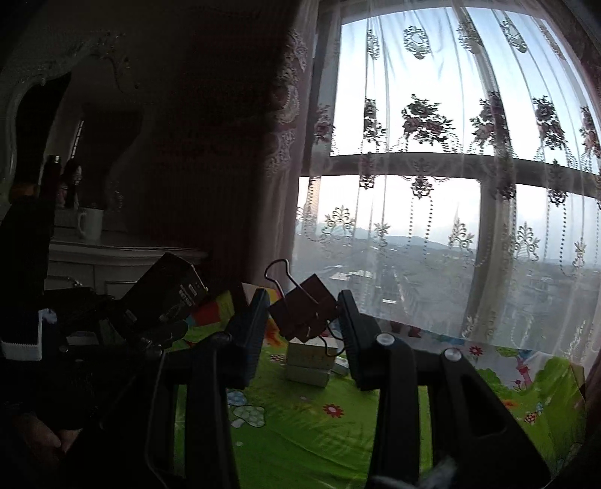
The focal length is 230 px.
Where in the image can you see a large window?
(432, 210)

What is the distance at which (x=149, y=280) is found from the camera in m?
0.154

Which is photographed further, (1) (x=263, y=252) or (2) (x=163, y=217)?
(2) (x=163, y=217)

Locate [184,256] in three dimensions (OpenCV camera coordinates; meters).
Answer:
(-0.352, 0.064, 0.623)

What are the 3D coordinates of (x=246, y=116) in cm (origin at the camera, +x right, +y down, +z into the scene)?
(-18.8, -39.5, 67.8)

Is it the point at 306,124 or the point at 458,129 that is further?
the point at 306,124

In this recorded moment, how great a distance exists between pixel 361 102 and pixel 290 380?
0.882 metres

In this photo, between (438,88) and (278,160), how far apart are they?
59.6 centimetres

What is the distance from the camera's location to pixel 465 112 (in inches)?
20.22

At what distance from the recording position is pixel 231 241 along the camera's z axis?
66.7 centimetres

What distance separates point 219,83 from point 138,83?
406 millimetres

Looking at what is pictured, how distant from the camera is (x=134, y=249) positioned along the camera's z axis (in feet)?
1.576

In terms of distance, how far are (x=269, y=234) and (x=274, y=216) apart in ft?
0.176

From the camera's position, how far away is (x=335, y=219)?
0.800 m

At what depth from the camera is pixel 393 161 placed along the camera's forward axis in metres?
0.662

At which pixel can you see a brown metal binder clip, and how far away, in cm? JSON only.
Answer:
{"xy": [303, 311], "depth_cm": 12.5}

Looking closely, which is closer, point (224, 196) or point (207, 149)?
point (224, 196)

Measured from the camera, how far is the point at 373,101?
2.296 feet

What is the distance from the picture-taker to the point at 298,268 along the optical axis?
0.829m

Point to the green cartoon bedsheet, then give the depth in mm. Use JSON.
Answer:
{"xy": [319, 433], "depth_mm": 253}
